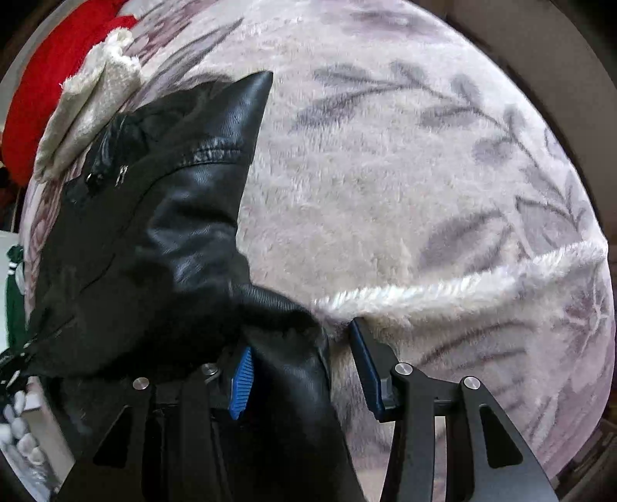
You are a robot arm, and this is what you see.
Give an estimate of the distance between the spot at pixel (410, 412) and the spot at pixel (172, 393). I need it in centimetres.
Answer: About 7.7 centimeters apart.
Distance of the spot at pixel (429, 387) from the lens in centimetres?
Answer: It's 6.3 centimeters away.
For my depth test, please say which of the spot at pixel (385, 369) and the spot at pixel (410, 412) is the farther object.
Answer: The spot at pixel (385, 369) is deeper.
